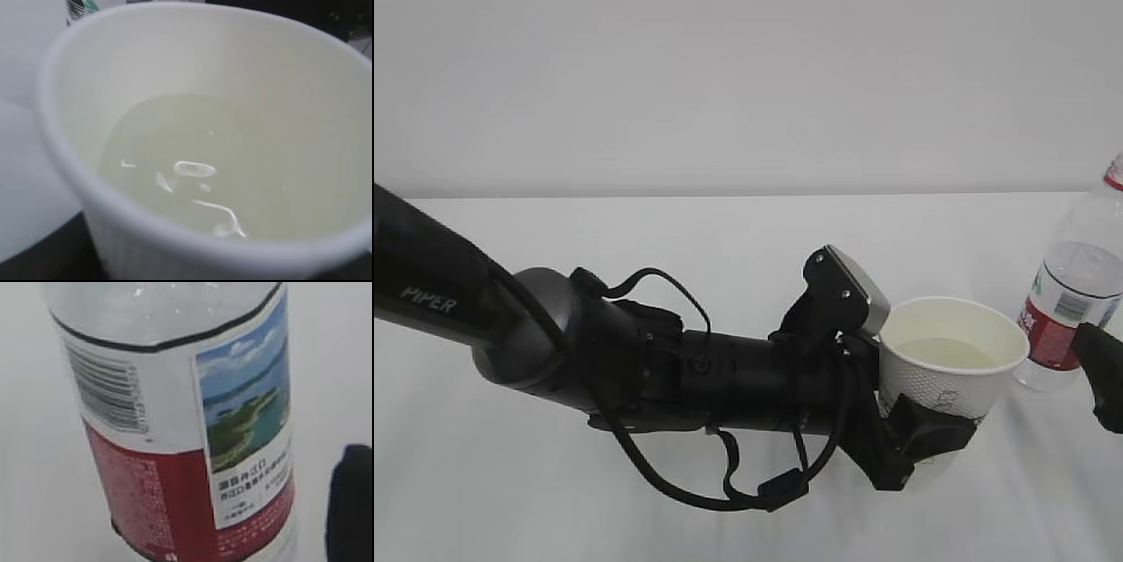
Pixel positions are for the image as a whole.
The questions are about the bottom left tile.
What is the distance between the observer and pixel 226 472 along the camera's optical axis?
0.181m

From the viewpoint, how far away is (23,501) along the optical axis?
0.915 ft

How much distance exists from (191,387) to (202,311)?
20mm

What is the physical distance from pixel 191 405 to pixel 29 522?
136 millimetres

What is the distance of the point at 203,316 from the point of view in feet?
0.475

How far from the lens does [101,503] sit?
274 millimetres

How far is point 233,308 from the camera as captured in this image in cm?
14.6

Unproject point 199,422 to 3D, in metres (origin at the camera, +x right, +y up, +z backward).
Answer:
(0.003, 0.000, -0.165)

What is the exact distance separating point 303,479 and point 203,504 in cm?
9.3

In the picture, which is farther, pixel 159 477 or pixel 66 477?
pixel 66 477

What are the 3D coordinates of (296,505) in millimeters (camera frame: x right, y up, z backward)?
(42, -31, -263)

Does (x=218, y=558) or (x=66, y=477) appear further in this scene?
(x=66, y=477)

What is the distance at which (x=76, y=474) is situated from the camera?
0.285 metres

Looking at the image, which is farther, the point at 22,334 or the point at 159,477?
the point at 22,334

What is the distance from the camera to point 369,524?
102 millimetres

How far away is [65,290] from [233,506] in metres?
0.080

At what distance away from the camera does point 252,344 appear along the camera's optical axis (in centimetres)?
15.5
